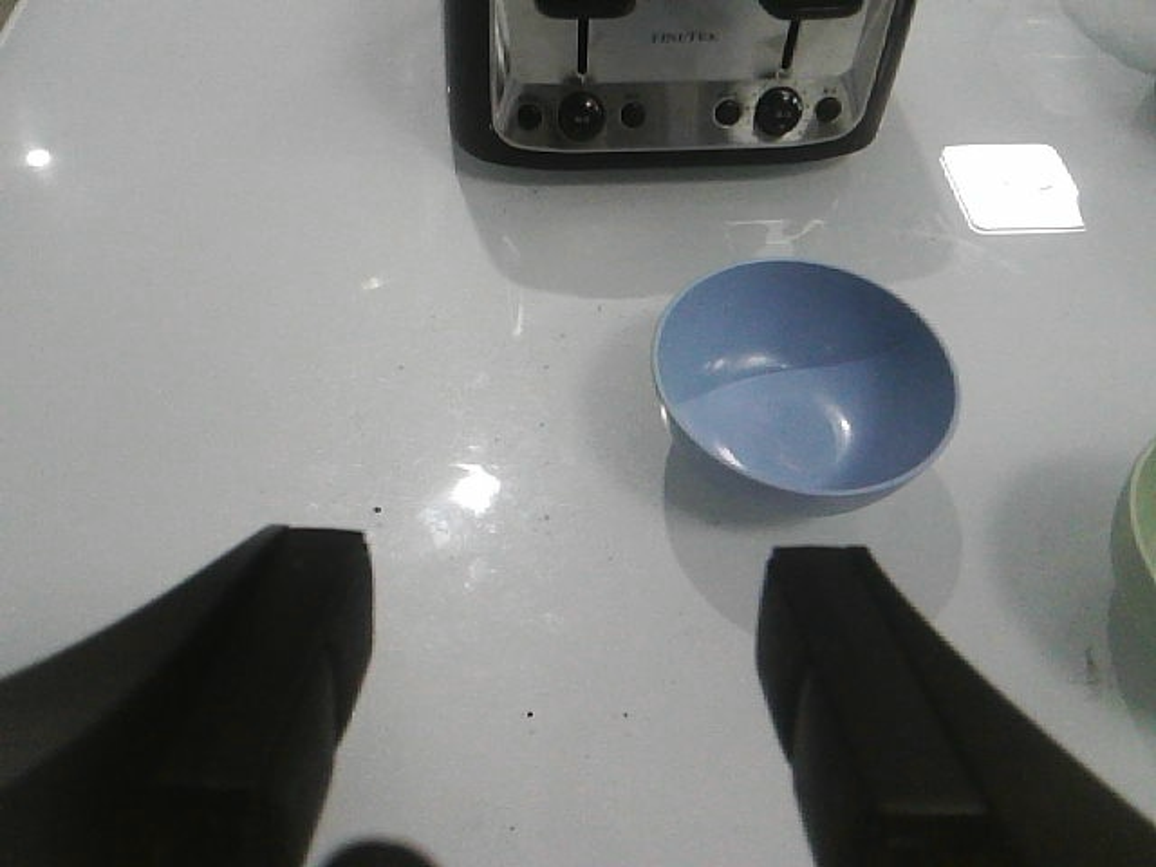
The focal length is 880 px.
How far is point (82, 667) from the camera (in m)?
0.08
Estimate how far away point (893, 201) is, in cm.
54.9
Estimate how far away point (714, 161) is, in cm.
54.2
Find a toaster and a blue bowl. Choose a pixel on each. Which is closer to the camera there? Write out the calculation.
Toaster: pixel (560, 82), depth: about 50.1 cm
Blue bowl: pixel (813, 387), depth: about 45.0 cm
Compare the depths: 45.0 < 50.1
Closer to the camera: blue bowl
